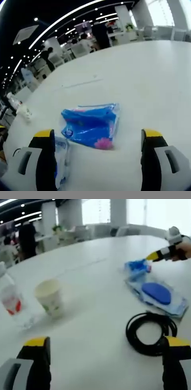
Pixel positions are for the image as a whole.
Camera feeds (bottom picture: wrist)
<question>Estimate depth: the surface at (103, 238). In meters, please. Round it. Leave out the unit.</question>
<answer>1.14</answer>
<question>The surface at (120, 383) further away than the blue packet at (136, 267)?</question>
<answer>no</answer>
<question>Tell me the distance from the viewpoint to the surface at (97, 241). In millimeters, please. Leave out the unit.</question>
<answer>1002</answer>
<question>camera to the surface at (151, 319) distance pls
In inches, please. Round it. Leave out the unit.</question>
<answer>9</answer>
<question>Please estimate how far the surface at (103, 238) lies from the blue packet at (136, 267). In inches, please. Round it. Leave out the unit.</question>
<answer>36</answer>
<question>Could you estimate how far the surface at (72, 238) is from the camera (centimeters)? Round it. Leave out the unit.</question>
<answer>276</answer>
